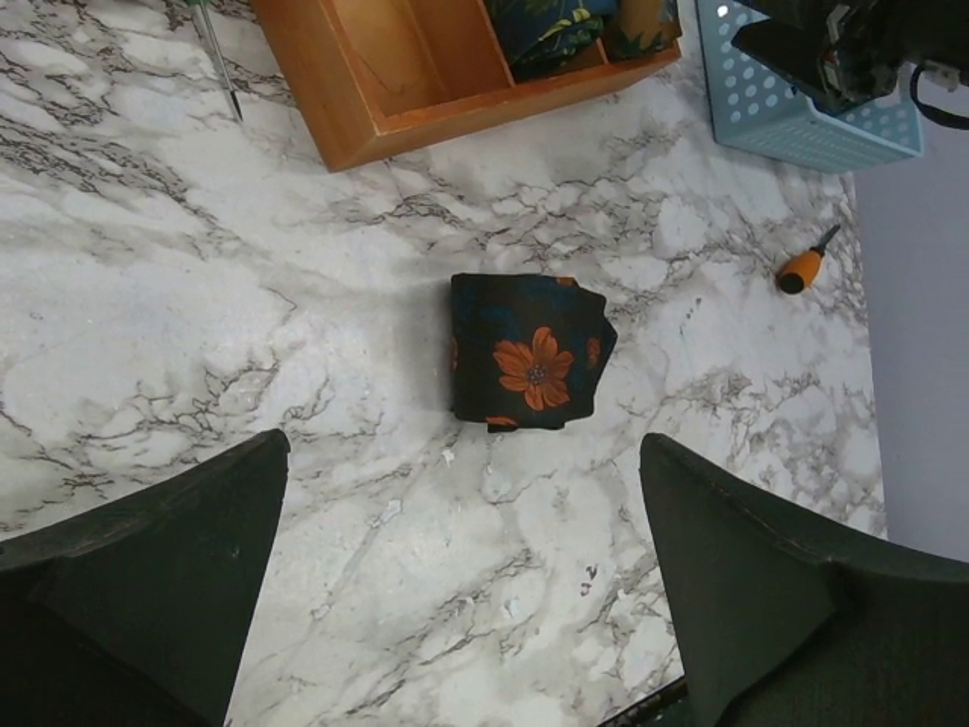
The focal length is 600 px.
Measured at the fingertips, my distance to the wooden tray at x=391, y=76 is 0.232 metres.
